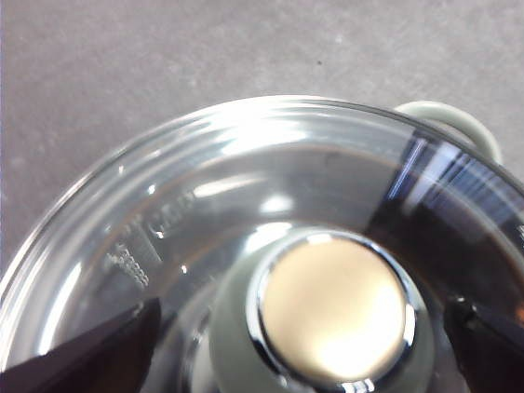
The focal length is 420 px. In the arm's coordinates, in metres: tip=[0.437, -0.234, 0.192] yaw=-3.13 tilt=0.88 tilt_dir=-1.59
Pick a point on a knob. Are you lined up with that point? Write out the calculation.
Knob: at (329, 327)
Going straight down, the gripper lands at: (304, 309)
Gap right in the picture ≈ 0.006 m
Gap up in the picture ≈ -0.010 m
Picture right, in the arm's axes = (cos(yaw), sin(yaw)) = (cos(-3.13), sin(-3.13)) = (-1.000, -0.012)
Picture up, in the arm's axes = (-sin(yaw), cos(yaw)) = (0.012, -1.000)
Move = gap right · picture right + gap up · picture up = 0.006 · (-1.000, -0.012) + (-0.010) · (0.012, -1.000) = (-0.006, 0.010) m
New position = tip + move = (0.437, -0.234) + (-0.006, 0.010) = (0.431, -0.224) m
Length of the move = √((-0.006)² + 0.010²) = 0.012 m
Lined up (within 0.02 m)? 0.012 < 0.02, so yes
